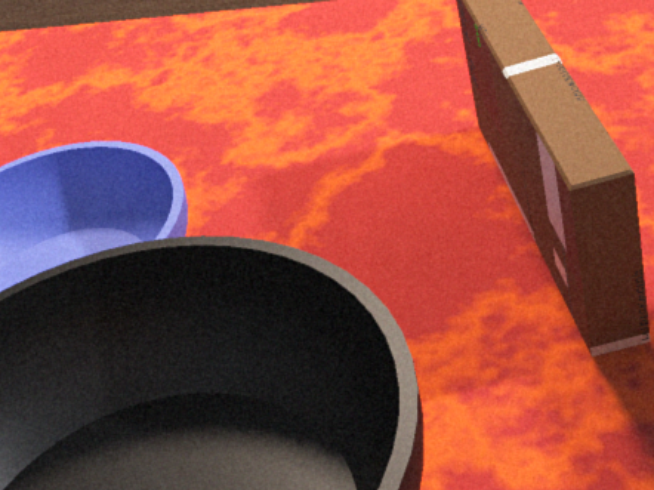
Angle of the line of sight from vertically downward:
54 degrees
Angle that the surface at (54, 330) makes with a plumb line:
14 degrees
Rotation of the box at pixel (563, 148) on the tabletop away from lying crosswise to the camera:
81 degrees
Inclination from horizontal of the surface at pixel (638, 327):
90 degrees
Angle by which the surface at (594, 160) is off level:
0 degrees
